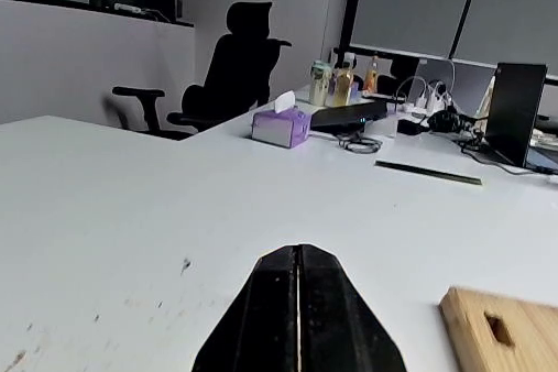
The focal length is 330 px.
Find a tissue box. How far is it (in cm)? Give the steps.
Position in the image: (285, 129)
Edges: (253, 118), (308, 131)
Size in pixels = sqrt((308 - 253)^2 + (131 - 118)^2) = 57 px
Physical size ≈ 12.6 cm
Distance from the camera = focal length * physical size / size in pixels = 330 * 12.6 / 57 = 72.9 cm
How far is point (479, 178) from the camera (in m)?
0.696
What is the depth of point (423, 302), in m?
0.304
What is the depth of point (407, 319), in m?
0.280
